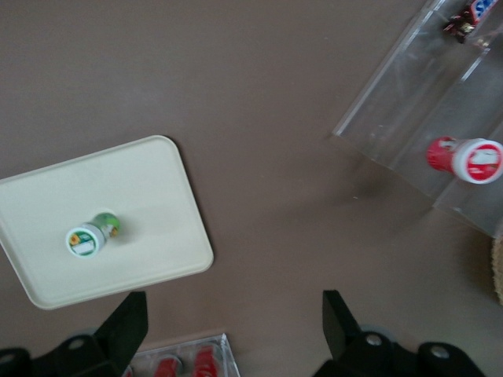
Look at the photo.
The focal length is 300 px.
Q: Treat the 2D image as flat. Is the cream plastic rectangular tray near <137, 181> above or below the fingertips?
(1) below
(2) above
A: (2) above
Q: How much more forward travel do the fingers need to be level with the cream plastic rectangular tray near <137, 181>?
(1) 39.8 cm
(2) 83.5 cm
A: (1) 39.8 cm
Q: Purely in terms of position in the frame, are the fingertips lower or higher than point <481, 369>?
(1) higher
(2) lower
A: (1) higher
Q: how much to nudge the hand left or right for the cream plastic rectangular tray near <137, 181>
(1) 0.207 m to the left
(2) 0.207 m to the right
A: (1) 0.207 m to the left
